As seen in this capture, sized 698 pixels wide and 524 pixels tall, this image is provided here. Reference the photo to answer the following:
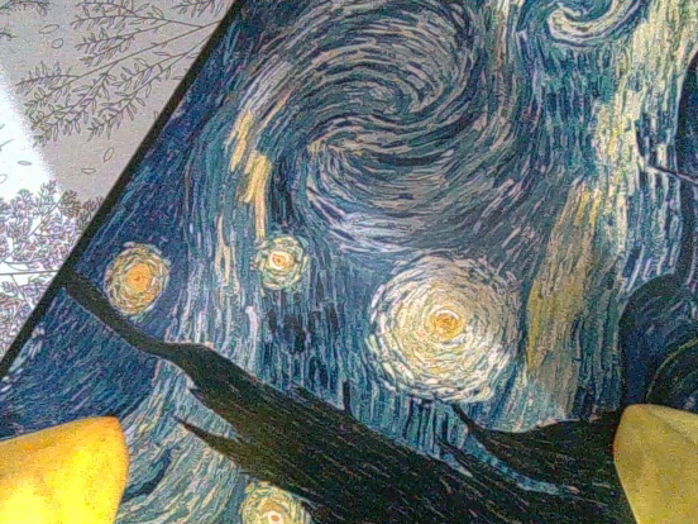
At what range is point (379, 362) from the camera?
111 mm

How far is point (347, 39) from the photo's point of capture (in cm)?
12.0

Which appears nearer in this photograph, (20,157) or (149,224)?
(149,224)

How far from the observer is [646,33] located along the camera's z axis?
105 millimetres

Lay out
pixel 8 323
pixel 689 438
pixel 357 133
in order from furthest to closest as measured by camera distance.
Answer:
pixel 8 323
pixel 357 133
pixel 689 438

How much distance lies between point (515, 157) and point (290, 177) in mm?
53

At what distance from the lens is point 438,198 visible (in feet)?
0.37

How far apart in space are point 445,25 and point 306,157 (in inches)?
1.79

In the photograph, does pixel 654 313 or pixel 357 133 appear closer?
pixel 654 313

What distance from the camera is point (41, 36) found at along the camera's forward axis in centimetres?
25.5

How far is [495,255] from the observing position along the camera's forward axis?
0.11 metres

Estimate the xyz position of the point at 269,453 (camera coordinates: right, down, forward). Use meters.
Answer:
(-0.018, 0.044, 0.112)

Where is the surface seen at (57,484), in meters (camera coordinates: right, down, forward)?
(-0.045, 0.034, 0.077)

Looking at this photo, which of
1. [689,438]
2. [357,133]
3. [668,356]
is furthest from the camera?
[357,133]

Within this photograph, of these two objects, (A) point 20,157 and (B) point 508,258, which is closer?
(B) point 508,258

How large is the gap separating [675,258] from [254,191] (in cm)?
9.5

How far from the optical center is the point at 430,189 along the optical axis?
0.376 ft

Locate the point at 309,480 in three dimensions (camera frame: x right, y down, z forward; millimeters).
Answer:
(-9, 48, 110)

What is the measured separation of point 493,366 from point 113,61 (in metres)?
0.23

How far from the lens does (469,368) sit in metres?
0.11

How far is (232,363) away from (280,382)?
13mm

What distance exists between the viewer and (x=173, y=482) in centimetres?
11.5

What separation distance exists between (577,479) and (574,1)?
0.10m
